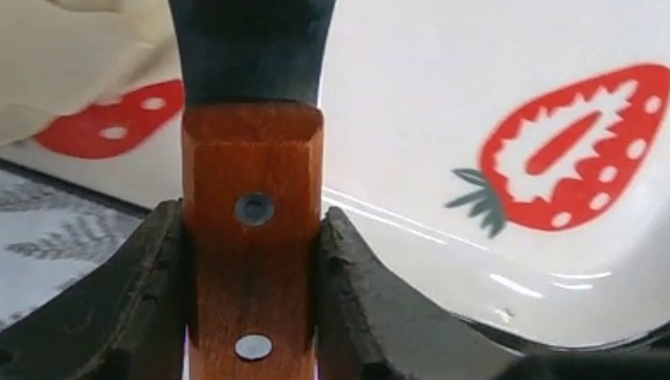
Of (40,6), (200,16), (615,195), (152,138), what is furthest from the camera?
(615,195)

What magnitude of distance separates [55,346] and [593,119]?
0.582ft

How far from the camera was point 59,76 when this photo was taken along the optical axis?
184 millimetres

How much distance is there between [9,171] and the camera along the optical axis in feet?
0.64

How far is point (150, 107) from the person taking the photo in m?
0.20

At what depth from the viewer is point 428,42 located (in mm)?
200

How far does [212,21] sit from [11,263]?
0.499 feet

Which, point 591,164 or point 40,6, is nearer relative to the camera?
point 40,6

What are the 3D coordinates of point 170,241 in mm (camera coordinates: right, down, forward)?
(-27, 8, 118)

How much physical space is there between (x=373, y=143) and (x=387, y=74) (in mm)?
21

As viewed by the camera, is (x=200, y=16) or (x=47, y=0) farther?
(x=47, y=0)

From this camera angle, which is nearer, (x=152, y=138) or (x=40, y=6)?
(x=40, y=6)

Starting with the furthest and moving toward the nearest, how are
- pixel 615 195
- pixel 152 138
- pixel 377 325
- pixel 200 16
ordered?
pixel 615 195, pixel 152 138, pixel 200 16, pixel 377 325

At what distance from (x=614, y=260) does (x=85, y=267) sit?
0.546 feet

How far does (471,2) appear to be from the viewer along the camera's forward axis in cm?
19.6

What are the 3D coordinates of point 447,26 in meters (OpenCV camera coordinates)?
(0.030, -0.044, 0.198)

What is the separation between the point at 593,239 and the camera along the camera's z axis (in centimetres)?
23.8

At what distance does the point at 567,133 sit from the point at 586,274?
5.1 cm

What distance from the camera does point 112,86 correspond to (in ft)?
0.63

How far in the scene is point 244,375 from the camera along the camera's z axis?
136mm

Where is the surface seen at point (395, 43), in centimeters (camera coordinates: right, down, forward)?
(1.6, -4.0, 20.0)

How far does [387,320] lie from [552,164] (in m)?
0.15

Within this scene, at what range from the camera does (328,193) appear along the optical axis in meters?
0.22
